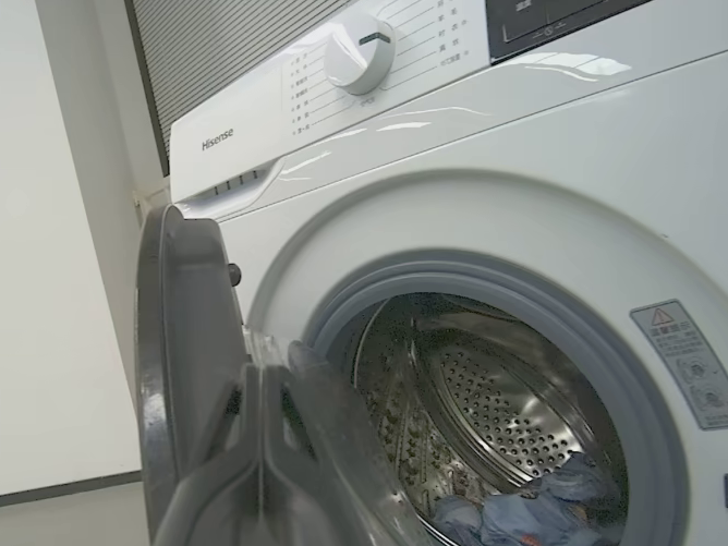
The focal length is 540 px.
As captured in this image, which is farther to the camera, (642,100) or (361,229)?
(361,229)

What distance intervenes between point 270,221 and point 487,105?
191 mm

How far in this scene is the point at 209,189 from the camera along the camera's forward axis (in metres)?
0.48

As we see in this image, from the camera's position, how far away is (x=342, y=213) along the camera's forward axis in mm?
427

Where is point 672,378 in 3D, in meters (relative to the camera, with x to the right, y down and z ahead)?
(0.177, 0.063, 0.352)

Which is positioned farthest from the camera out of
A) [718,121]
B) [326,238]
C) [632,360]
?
[326,238]

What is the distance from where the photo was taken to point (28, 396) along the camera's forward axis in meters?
1.30

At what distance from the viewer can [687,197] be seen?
1.023 ft

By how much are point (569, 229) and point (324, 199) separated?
0.17 m

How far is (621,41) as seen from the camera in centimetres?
31.2

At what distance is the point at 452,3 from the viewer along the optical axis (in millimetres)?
354

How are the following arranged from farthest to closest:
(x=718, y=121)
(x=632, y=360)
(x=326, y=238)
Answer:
(x=326, y=238)
(x=632, y=360)
(x=718, y=121)

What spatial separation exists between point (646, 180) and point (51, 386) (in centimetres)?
145.1

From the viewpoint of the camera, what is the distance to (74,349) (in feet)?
4.33

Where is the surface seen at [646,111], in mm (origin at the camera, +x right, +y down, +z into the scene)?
(143, -83, 312)

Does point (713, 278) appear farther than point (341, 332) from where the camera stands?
No

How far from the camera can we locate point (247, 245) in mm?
470

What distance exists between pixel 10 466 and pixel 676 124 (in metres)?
1.63

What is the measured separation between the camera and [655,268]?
345 mm

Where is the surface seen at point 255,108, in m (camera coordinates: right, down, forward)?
(-0.091, -0.140, 0.447)

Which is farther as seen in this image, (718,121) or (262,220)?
(262,220)

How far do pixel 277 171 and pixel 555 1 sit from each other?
0.22m

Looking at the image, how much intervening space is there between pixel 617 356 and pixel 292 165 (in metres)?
0.26
